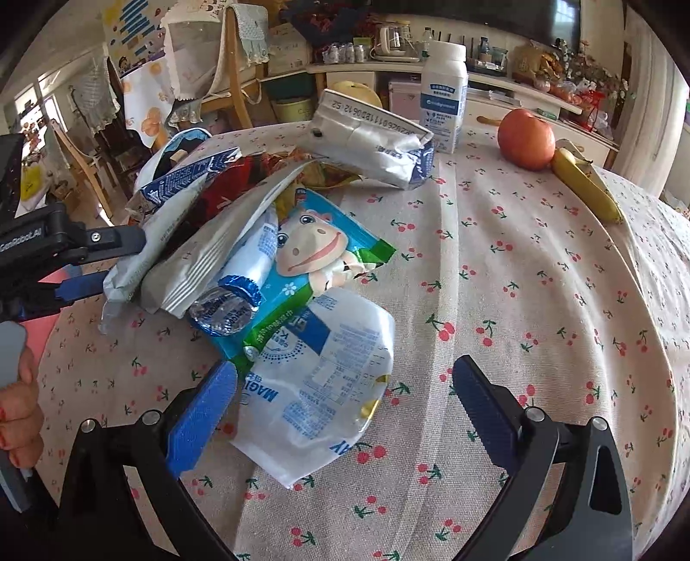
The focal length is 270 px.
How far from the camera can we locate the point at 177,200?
0.535 feet

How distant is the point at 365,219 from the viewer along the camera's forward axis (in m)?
0.199

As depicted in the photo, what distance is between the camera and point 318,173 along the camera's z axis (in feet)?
0.695

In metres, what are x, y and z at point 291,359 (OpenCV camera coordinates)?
(-0.025, 0.033, 0.116)

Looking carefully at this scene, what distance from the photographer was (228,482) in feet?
0.313

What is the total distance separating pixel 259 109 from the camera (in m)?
1.307

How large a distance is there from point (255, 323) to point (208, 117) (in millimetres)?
1791

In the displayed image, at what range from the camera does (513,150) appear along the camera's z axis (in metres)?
0.238

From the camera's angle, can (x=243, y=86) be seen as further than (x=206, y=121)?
No

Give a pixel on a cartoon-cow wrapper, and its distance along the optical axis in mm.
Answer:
(314,254), 142 mm

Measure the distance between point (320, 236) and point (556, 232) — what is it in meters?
0.204

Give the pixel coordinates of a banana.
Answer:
(587, 189)

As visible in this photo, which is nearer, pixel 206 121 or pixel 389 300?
pixel 389 300

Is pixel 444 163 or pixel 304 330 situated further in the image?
pixel 444 163

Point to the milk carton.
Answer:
[371,146]

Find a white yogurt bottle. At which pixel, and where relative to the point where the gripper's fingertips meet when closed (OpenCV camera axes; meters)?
(443, 99), offset (0.101, -0.233, 0.086)

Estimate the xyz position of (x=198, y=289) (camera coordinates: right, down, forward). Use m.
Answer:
(-0.067, 0.002, 0.107)

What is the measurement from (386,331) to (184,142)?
56.4 centimetres

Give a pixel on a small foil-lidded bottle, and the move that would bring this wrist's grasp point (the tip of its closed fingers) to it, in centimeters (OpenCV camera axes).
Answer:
(229,302), offset (-5.3, -2.9, -1.9)

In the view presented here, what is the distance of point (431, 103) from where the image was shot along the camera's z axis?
22.7 centimetres

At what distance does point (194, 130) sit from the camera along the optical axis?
43.4 centimetres

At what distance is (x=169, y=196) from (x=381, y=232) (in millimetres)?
180
